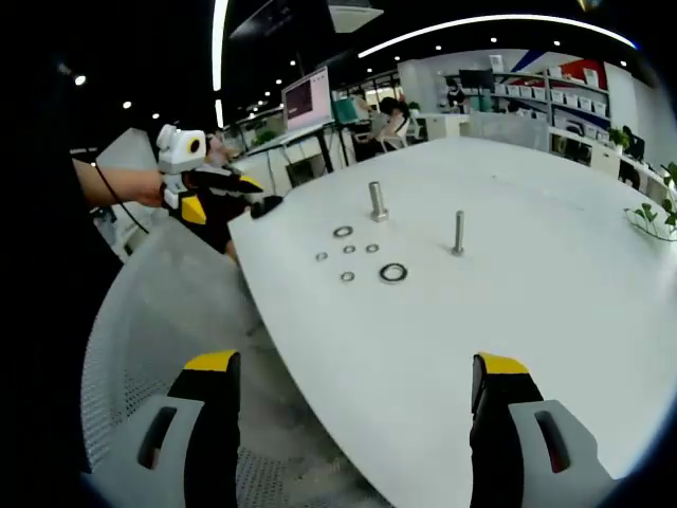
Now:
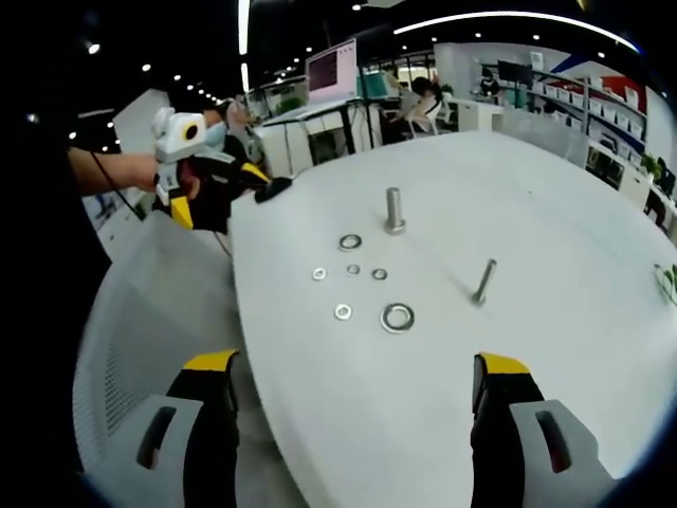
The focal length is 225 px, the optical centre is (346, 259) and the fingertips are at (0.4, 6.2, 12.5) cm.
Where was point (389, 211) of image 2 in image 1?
[373, 202]
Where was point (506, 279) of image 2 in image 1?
[482, 239]
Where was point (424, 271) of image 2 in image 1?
[409, 240]
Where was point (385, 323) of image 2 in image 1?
[383, 278]
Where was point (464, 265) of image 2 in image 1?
[442, 231]
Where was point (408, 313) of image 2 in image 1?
[402, 269]
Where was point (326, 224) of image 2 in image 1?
[320, 223]
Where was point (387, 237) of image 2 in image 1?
[375, 224]
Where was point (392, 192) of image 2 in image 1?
[374, 185]
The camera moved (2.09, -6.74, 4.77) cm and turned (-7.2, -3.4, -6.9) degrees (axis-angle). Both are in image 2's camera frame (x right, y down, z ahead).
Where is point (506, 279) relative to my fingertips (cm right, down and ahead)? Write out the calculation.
In image 1: (482, 239)
Lens distortion: too large to triangulate
Depth ≈ 21.6 cm
Right of the camera ≈ 18.8 cm
Down from the camera ≈ 2.4 cm
From the fingertips = (right, down, depth) - fingertips = (18.8, 2.4, 21.6) - (0.4, 6.2, 12.5) = (18.4, -3.8, 9.1) cm
Between the fingers? no
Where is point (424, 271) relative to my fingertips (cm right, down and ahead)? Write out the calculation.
In image 1: (409, 240)
Lens distortion: small
Without the rotation = (409, 240) rotated by (7.2, 3.4, 6.9) degrees = (428, 219)
Disparity in y = 219 - 271 = -52 px
Pixels from centre = 219 - 259 = -40 px
Depth = (focal length · move down - pixels from centre · move ahead) / disparity = (225 · (-6.74) - (-40) · 4.77) / (-52) = (-1516.5 - (-190.8)) / (-52) = -1325.7 / (-52) = 25.5 cm
Right of the camera ≈ 9.3 cm
Down from the camera ≈ 1.4 cm
From the fingertips = (right, down, depth) - fingertips = (9.3, 1.4, 25.5) - (0.4, 6.2, 12.5) = (8.9, -4.8, 13.0) cm
Between the fingers? no
